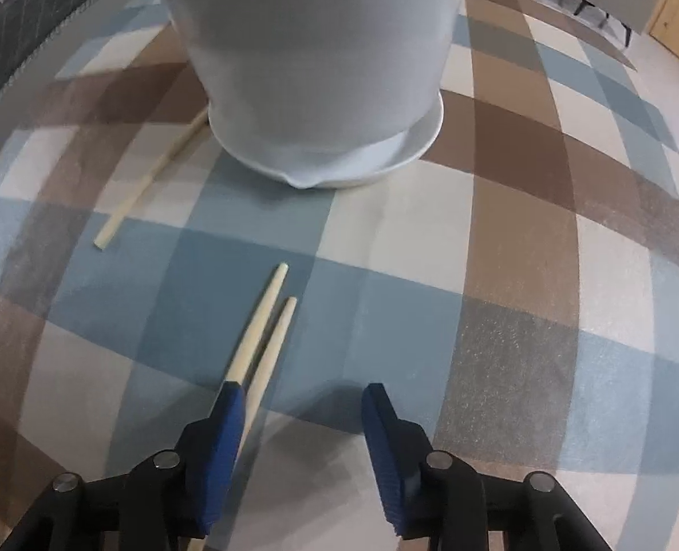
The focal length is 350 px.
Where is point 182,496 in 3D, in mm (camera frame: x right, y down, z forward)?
(-33, 48, 60)

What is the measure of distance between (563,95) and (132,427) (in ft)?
1.083

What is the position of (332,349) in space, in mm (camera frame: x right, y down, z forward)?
(-3, 28, 133)

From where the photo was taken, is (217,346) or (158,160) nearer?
(217,346)

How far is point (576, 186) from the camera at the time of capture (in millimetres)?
166

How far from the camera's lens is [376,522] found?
4.29 inches

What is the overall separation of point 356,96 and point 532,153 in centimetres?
12.4

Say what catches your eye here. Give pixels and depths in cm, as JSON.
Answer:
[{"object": "grey utensil holder", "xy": [313, 46], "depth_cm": 8.4}, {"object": "single chopstick", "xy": [150, 178], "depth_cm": 16.0}]

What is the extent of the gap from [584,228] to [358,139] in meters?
0.131

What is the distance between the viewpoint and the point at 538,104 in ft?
0.621

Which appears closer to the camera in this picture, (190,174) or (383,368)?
(383,368)

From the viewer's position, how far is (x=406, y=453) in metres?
0.083

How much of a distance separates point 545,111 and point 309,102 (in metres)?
0.176

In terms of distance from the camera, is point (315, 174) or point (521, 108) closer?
point (315, 174)

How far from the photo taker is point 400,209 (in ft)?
0.508

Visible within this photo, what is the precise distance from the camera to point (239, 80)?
100mm

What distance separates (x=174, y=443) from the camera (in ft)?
0.385

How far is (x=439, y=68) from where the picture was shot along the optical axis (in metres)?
0.116
